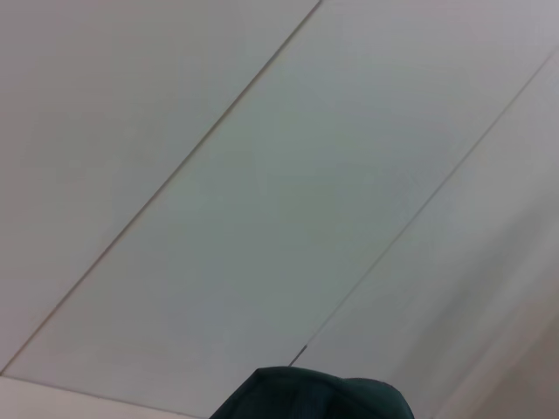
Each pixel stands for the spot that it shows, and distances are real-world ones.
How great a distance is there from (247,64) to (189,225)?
0.507ft

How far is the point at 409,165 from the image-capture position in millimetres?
669

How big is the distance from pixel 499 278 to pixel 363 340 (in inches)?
16.05

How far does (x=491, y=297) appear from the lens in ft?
3.714

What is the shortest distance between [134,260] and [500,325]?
3.538ft

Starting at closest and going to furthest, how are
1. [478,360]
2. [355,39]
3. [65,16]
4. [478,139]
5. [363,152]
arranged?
[65,16] < [355,39] < [363,152] < [478,139] < [478,360]

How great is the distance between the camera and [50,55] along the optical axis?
34.7 centimetres

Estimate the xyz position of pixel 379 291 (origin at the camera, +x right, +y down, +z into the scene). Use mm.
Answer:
(157, 119, 793)

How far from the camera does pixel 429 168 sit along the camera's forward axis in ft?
2.303

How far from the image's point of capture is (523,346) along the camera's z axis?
5.142 feet

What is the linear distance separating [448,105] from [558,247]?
775 mm

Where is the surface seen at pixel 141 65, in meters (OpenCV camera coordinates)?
(-0.096, -0.106, 0.389)

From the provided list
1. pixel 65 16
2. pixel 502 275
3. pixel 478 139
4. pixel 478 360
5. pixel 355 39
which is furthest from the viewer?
pixel 478 360

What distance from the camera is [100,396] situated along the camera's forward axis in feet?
1.778

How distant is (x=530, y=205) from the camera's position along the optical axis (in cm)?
99.9

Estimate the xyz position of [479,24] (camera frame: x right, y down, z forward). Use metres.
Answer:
(0.236, -0.215, 0.616)

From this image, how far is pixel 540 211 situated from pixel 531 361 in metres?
0.790

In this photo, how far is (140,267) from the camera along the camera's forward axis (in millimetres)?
481

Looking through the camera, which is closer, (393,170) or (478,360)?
(393,170)

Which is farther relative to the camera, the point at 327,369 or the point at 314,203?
the point at 327,369

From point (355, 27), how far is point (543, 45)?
1.249 ft

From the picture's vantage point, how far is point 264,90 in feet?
1.531
